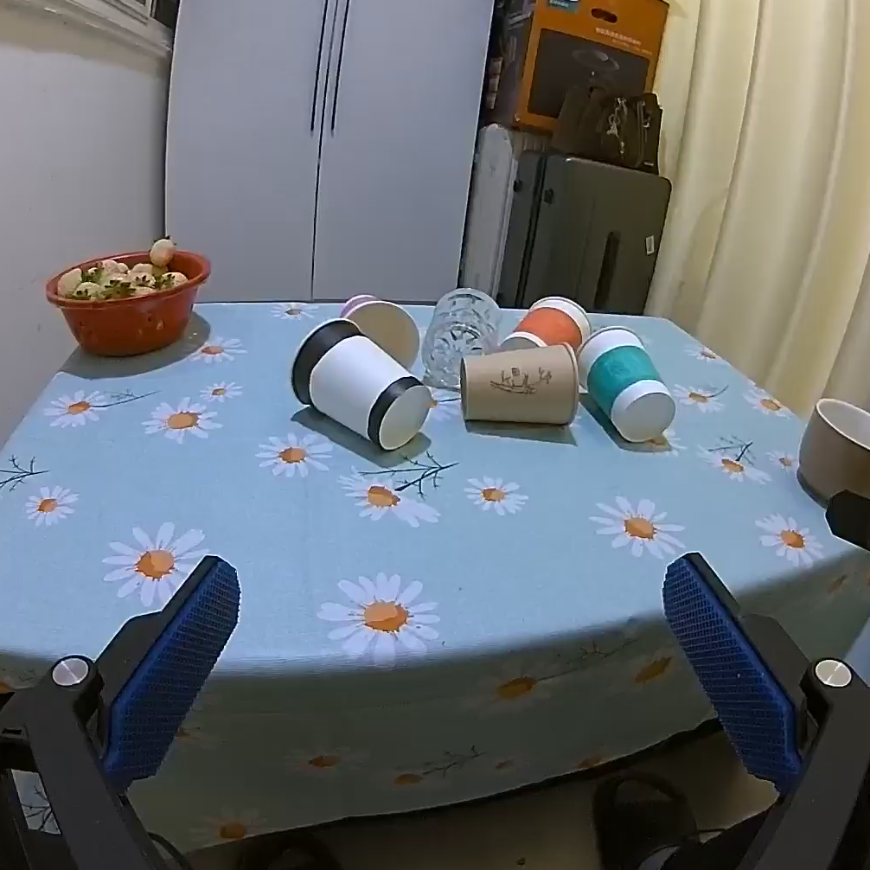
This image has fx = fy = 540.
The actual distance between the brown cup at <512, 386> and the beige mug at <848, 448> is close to 292 mm.
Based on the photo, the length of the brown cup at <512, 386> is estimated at 92 mm.
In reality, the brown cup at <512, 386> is 58 mm wide.
